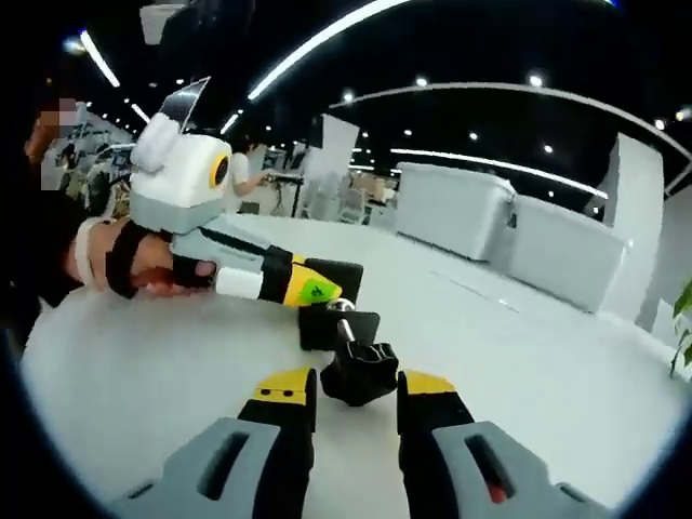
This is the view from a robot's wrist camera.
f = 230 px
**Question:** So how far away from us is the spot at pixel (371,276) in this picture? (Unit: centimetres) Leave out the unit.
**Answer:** 32.7

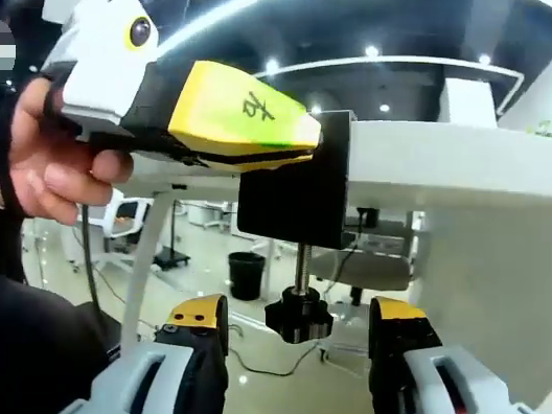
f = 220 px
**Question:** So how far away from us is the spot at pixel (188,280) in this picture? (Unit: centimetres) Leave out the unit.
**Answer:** 160.8

